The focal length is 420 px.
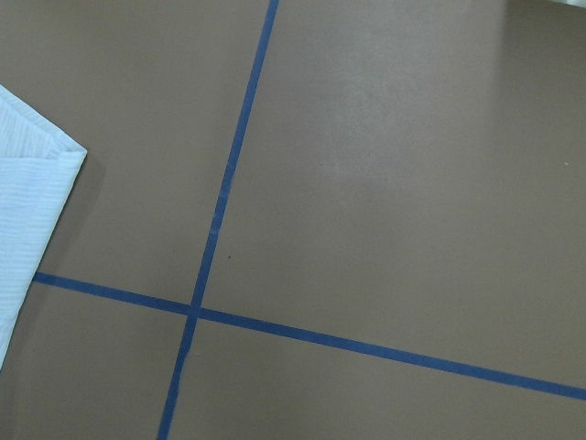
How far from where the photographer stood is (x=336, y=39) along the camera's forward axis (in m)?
0.454

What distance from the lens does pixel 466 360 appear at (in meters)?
0.392

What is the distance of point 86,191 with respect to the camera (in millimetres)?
426

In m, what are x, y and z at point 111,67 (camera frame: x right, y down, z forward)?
(-0.195, -0.161, 0.450)

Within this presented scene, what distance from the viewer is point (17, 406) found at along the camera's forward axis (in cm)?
38.6

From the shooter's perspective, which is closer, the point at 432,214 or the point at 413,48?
the point at 432,214

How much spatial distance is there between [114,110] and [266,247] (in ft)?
0.705

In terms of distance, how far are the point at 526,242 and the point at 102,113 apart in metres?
0.448

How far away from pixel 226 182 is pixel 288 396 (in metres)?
0.212

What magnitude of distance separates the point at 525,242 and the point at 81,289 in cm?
43.2

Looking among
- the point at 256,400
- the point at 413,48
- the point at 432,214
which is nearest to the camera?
the point at 256,400

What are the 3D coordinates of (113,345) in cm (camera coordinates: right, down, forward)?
(-17.0, 11.8, 39.6)

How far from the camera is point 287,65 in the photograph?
17.67 inches

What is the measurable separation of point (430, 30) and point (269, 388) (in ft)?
1.316

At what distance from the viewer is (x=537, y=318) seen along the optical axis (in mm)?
399

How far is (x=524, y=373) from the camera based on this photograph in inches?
15.34

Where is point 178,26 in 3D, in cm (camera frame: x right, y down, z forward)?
(-12.6, -20.8, 45.8)

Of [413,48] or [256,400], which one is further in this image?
[413,48]

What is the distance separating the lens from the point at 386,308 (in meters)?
0.402

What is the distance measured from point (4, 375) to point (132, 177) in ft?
0.717

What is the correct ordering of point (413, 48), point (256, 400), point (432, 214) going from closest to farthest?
point (256, 400), point (432, 214), point (413, 48)

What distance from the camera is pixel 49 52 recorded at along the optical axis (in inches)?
17.89

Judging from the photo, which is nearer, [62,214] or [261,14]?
[62,214]
